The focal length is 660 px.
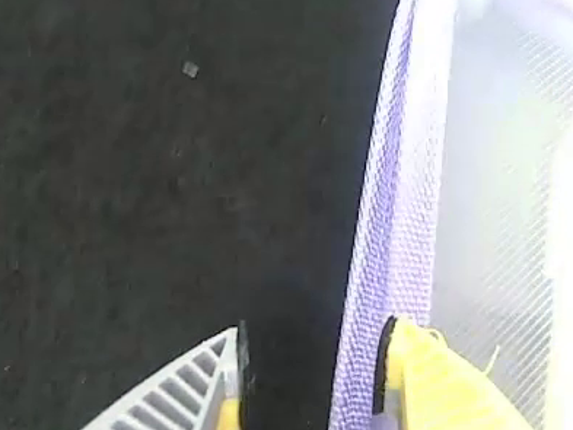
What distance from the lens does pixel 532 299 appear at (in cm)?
22.0

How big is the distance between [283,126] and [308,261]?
49 mm

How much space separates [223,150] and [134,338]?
0.067 m

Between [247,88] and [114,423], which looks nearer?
[114,423]

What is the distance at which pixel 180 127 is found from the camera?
219 mm

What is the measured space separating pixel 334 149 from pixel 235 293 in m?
0.064

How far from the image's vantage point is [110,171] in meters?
0.207

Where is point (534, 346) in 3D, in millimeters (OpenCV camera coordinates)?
(83, 44, 214)

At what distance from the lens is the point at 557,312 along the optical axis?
22.1cm

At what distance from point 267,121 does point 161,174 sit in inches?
1.64

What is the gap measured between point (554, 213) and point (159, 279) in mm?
141

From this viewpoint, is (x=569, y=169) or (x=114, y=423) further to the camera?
(x=569, y=169)

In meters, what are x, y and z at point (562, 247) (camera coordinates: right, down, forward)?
(0.098, 0.011, 0.230)

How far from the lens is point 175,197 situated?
0.689 ft

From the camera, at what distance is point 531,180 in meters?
0.233

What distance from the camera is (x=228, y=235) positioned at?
0.211 metres

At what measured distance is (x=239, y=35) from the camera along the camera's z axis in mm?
237

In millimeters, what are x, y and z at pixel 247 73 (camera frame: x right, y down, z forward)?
(-13, -49, 232)

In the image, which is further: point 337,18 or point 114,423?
point 337,18

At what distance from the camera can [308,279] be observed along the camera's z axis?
8.38 inches
